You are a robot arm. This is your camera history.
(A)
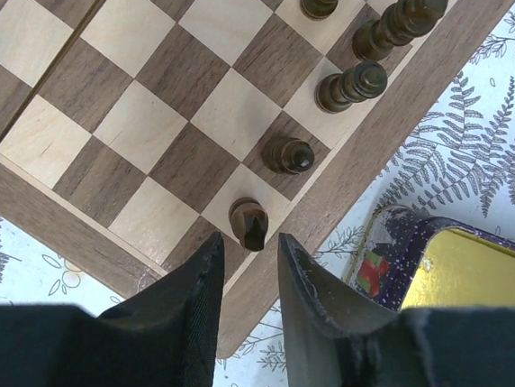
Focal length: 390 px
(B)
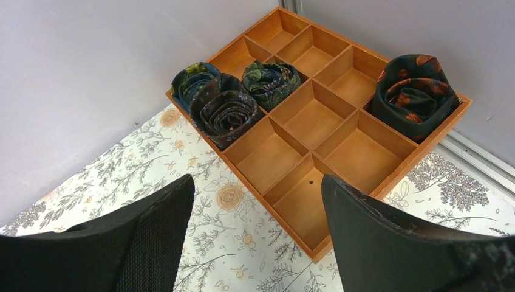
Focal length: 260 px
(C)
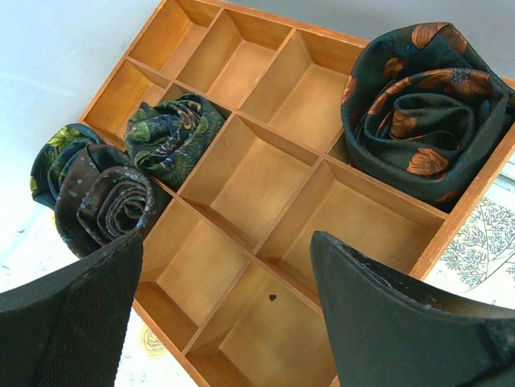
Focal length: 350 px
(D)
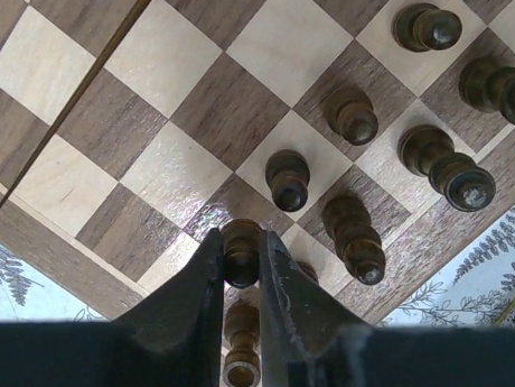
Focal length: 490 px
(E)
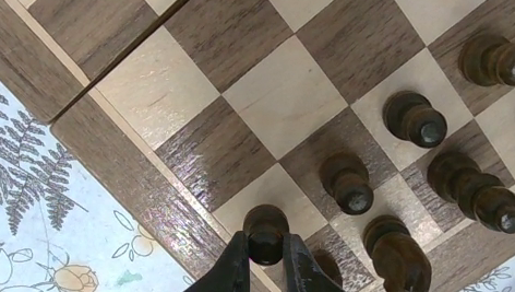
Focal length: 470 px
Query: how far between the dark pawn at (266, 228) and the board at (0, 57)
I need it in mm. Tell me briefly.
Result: Best guess: 103 mm.
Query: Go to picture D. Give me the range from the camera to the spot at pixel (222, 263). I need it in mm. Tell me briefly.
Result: I'd say 112 mm.
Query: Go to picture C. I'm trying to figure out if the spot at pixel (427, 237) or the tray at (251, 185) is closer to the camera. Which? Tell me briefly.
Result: The spot at pixel (427, 237) is nearer.
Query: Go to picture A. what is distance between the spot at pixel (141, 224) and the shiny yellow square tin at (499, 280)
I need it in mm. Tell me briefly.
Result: 201 mm or so.
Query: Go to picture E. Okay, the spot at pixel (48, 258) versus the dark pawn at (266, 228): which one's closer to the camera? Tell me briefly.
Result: The dark pawn at (266, 228) is nearer the lens.
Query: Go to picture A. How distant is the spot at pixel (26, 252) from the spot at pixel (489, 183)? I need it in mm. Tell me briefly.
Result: Around 255 mm.
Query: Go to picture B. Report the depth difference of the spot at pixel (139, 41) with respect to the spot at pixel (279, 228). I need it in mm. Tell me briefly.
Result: The spot at pixel (139, 41) is farther by 66 mm.
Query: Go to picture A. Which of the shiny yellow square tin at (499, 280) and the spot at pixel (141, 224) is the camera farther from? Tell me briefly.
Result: The shiny yellow square tin at (499, 280) is the more distant one.
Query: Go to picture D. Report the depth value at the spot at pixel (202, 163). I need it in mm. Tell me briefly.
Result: 174 mm.
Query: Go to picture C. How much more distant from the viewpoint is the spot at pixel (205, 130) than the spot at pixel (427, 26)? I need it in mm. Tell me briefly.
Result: About 73 mm further away.
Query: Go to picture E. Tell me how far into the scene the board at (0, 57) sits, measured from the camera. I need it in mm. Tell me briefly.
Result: Around 158 mm.
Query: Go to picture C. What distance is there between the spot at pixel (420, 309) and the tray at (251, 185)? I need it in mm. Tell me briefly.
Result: I'd say 239 mm.
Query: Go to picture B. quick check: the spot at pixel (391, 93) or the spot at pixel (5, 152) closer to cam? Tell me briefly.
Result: It's the spot at pixel (391, 93).
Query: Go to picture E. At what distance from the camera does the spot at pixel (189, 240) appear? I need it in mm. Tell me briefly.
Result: The spot at pixel (189, 240) sits about 172 mm away.
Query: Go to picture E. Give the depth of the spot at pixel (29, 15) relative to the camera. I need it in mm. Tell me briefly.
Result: The spot at pixel (29, 15) sits about 155 mm away.
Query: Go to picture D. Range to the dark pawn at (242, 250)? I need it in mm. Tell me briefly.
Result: The dark pawn at (242, 250) sits about 121 mm away.
